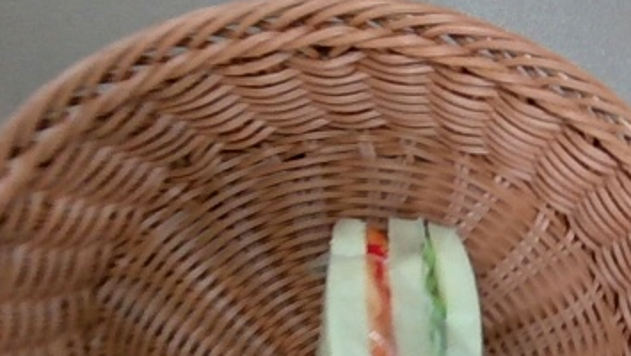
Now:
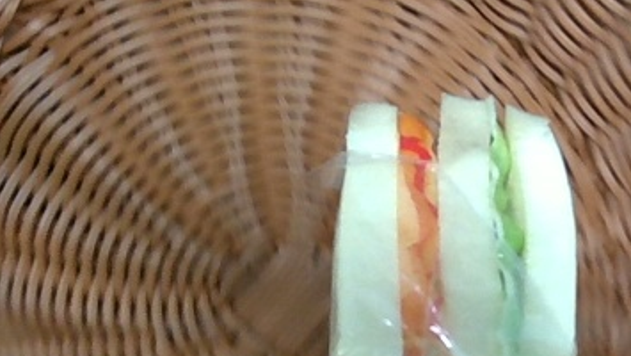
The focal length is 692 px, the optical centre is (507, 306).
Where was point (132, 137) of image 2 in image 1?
[244, 279]
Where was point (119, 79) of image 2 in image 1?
[237, 233]
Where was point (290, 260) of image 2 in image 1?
out of view
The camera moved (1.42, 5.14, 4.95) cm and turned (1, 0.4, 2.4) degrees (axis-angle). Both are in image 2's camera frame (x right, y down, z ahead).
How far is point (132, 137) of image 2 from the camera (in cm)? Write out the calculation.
Match in image 1: (244, 279)
Lens distortion: small
With the camera's turn undone = (244, 279) rotated by (-1, -0.4, -2.4) degrees = (238, 302)
Disparity in y = 302 − 137 = 165 px
Pixels from centre = 302 − 306 = -4 px
Depth = (focal length × move down − pixels from centre × move ahead) / disparity = (692 × 5.14 − (-4) × 4.95) / 165 = (3556.88 − (-19.8)) / 165 = 3576.68 / 165 = 21.7 cm
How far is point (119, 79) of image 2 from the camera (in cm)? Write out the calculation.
Match in image 1: (237, 233)
Lens distortion: small
With the camera's turn undone = (237, 233) rotated by (-1, -0.4, -2.4) degrees = (229, 256)
Disparity in y = 256 − 79 = 177 px
Pixels from centre = 256 − 306 = -50 px
Depth = (focal length × move down − pixels from centre × move ahead) / disparity = (692 × 5.14 − (-50) × 4.95) / 177 = (3556.88 − (-247.5)) / 177 = 3804.38 / 177 = 21.5 cm
